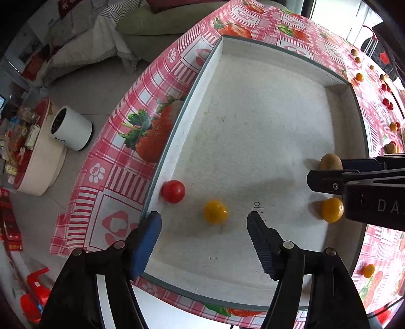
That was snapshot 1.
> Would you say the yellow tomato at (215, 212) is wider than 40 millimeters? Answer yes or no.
no
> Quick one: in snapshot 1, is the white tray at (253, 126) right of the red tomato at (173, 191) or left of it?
right
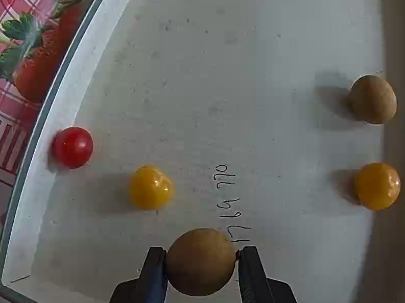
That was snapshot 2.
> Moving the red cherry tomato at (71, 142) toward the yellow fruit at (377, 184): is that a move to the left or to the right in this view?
right
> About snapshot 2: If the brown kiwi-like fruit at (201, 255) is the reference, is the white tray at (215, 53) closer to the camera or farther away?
farther
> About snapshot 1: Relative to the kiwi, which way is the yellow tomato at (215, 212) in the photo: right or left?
left
